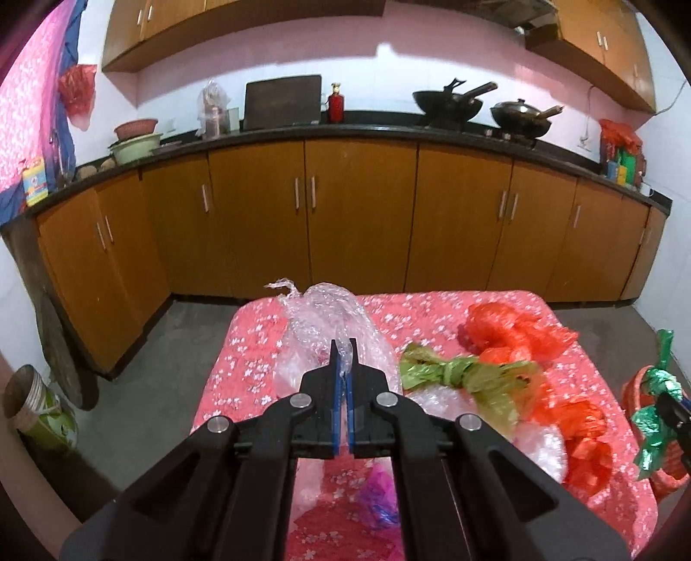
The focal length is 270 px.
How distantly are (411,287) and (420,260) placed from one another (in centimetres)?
12.8

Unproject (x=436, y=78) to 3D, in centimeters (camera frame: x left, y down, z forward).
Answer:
(-48.2, -107.7, 105.1)

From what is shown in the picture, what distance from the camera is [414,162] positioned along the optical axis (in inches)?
32.09

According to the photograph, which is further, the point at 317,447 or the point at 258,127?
the point at 258,127

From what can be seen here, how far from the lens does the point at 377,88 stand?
111.5cm

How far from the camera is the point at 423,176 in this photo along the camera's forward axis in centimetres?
83.9

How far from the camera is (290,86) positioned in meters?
1.091

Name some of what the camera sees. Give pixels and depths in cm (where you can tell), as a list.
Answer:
- clear crumpled bubble-wrap sheet (327, 328)
- pink floral table (432, 311): 39.5 cm

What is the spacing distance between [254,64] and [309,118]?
0.507m

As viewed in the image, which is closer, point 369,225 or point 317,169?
point 317,169

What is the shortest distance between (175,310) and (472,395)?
1.386m

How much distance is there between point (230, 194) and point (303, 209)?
11.53 inches

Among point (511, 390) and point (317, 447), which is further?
point (511, 390)

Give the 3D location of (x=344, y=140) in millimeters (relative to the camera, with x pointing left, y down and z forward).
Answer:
(2, -463, 790)

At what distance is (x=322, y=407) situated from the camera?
0.078 m

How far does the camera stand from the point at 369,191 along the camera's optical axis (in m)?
0.879

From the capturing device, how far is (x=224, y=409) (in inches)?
9.92

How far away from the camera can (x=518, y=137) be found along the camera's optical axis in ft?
3.007
